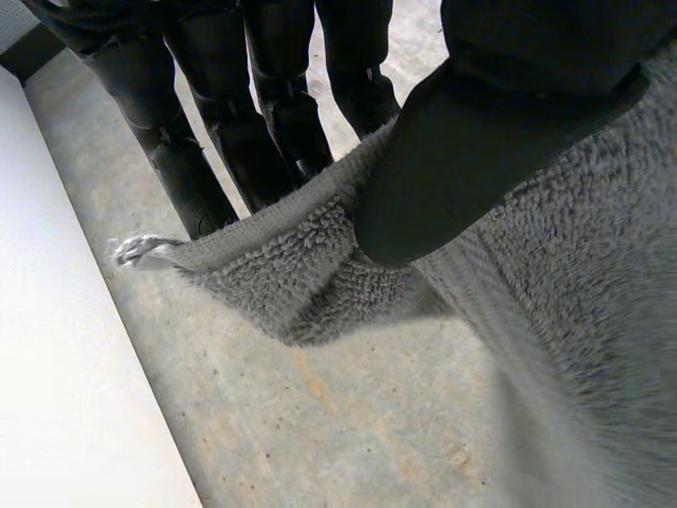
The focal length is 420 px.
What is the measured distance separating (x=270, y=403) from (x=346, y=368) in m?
0.122

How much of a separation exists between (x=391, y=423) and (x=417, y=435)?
3.5 cm

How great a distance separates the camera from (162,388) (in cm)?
65.4

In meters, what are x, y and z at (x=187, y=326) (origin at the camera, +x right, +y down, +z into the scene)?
(-0.250, 0.114, 0.682)

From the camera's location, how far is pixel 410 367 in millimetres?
551

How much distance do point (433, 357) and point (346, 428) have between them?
148mm

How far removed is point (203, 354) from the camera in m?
0.654

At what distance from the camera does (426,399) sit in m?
0.531

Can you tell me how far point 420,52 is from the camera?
2.467 ft

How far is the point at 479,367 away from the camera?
52.7 cm

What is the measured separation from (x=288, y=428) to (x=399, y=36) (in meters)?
0.711

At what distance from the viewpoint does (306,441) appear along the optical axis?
55.7cm

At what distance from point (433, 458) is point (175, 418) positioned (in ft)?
1.266

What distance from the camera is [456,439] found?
19.85 inches

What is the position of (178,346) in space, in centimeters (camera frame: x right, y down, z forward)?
(-26.2, 14.5, 67.2)

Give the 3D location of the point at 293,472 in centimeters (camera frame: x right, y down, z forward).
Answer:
(-6.1, 28.5, 54.7)

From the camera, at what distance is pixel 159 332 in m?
0.694

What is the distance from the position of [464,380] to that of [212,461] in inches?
14.62

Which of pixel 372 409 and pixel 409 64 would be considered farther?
pixel 409 64
